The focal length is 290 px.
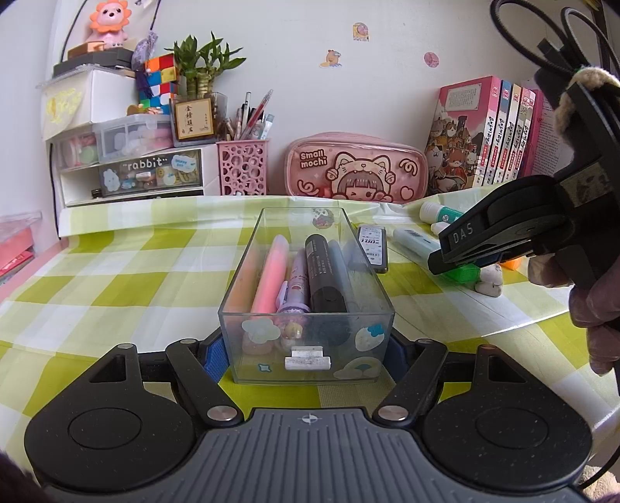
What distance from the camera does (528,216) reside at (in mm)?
94

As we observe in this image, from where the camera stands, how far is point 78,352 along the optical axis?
132 mm

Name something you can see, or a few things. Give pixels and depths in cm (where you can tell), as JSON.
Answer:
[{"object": "pink highlighter", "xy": [269, 277], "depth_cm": 19.5}, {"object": "clear plastic box", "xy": [372, 294]}, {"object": "black marker", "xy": [324, 275], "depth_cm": 17.6}]

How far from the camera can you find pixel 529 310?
7.02 inches

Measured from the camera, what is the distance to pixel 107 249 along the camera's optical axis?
275 mm

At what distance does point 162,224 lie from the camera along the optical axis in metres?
0.310

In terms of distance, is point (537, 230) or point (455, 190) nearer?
point (537, 230)

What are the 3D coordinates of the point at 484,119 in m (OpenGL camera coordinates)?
(0.241, 0.195, -0.309)

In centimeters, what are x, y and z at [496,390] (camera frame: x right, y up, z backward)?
(5.1, -3.5, -6.0)

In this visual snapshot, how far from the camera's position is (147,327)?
0.164m

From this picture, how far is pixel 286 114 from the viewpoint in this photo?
0.438 metres

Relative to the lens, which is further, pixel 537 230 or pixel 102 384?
pixel 537 230

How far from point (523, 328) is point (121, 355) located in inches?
9.09

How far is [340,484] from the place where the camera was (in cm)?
4.0

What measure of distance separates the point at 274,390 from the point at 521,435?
109mm

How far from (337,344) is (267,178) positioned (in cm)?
38.7

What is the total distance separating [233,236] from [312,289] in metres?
0.171

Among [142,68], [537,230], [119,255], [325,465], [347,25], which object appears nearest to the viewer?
[325,465]
